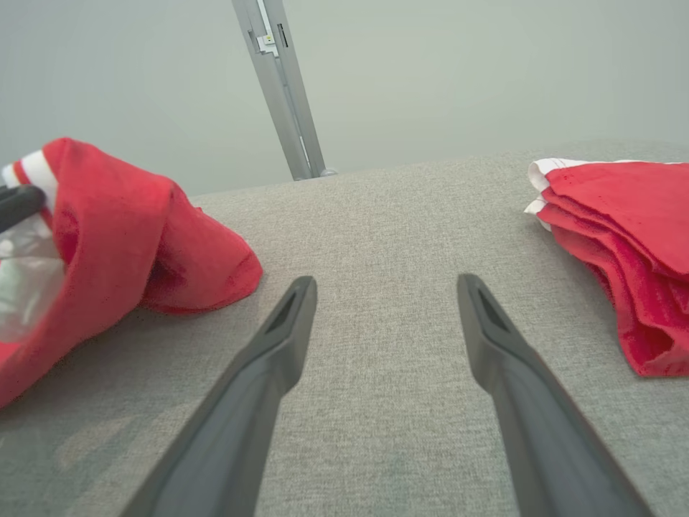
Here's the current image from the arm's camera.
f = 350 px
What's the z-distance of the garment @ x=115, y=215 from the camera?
0.155 meters
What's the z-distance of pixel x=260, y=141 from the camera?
0.704 meters
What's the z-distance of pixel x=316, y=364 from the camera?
0.197 meters
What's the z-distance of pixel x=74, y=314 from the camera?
0.161 meters
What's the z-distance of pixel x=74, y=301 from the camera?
0.156 meters
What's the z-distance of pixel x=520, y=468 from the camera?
0.061 meters
